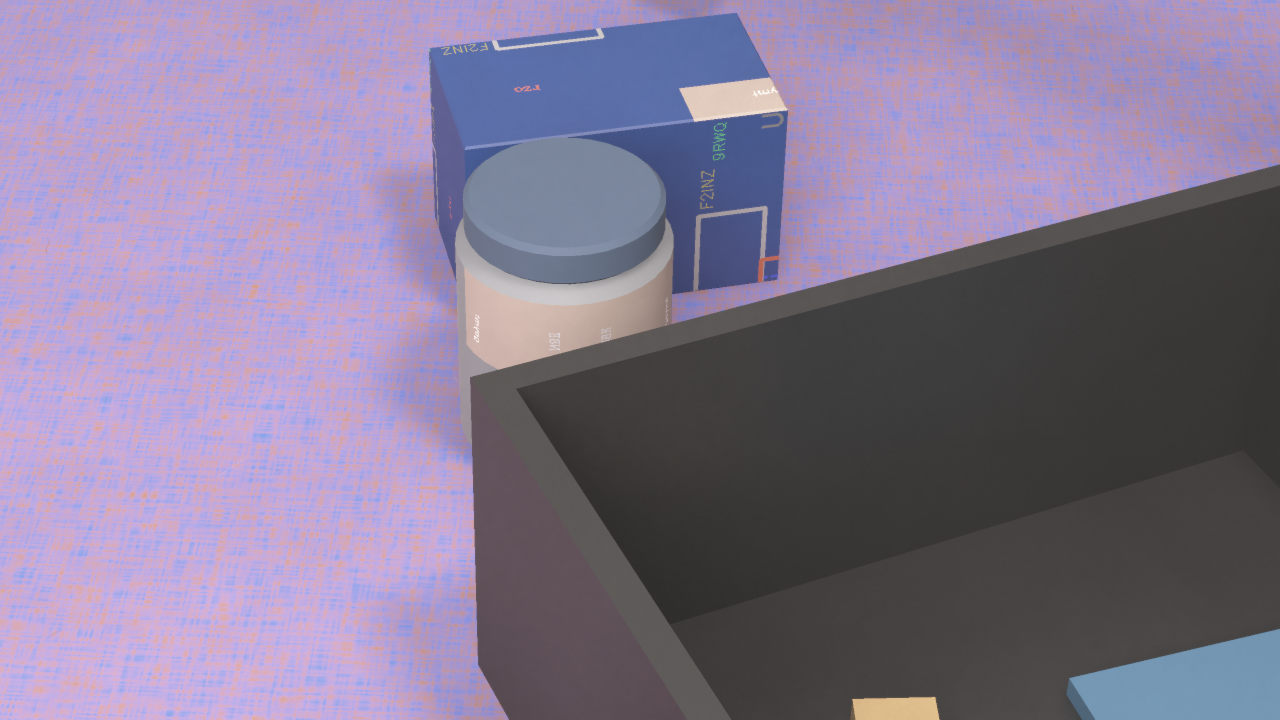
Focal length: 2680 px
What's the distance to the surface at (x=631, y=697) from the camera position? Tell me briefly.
727 millimetres from the camera.
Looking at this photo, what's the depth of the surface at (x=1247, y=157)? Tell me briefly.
Around 1110 millimetres.
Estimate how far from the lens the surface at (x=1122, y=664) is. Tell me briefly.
Approximately 872 millimetres.
